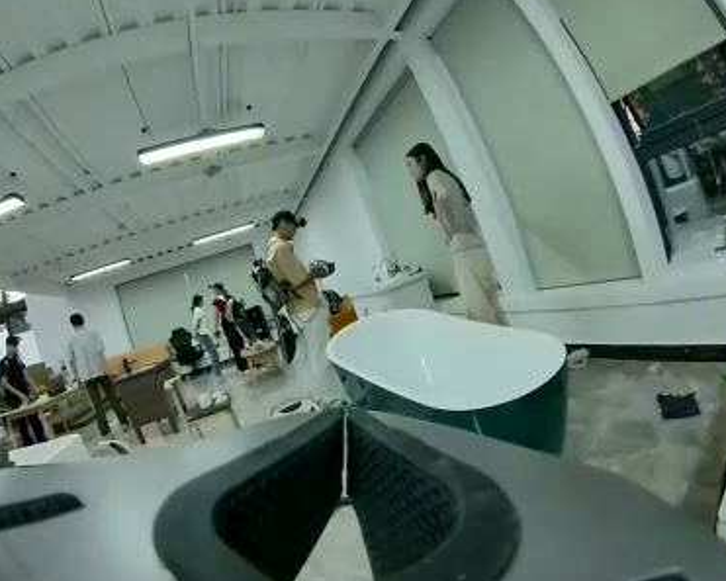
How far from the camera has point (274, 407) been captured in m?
2.791

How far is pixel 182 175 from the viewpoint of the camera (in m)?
2.974

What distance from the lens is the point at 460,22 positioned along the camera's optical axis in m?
1.628

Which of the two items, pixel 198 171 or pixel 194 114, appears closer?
pixel 194 114

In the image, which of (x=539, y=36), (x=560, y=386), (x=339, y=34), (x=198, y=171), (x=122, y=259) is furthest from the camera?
(x=122, y=259)

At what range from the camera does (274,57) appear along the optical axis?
6.500ft

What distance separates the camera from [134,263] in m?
4.025

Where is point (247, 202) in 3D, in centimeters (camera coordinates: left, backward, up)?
(186.0, -441.5, 140.8)

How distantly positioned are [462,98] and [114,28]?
250.6cm

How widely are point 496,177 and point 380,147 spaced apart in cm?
160.3

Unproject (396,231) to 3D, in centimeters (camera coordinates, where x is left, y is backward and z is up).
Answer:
(-40.4, -348.4, 69.9)

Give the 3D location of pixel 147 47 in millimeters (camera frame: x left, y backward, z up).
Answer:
(1330, -1214, 1491)

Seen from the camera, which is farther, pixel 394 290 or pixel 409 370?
pixel 394 290

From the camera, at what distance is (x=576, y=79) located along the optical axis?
1.163 m

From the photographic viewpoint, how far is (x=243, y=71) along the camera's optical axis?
2004 millimetres

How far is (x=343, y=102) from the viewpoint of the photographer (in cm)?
284.3

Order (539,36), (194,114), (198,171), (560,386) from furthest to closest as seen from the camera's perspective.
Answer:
(198,171), (194,114), (539,36), (560,386)

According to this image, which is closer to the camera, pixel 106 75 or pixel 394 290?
pixel 106 75

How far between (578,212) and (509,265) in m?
0.615

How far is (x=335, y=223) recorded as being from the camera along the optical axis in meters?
4.486

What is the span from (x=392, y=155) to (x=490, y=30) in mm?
1658

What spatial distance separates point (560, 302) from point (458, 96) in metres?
1.661

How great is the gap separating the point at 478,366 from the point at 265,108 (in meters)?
3.029
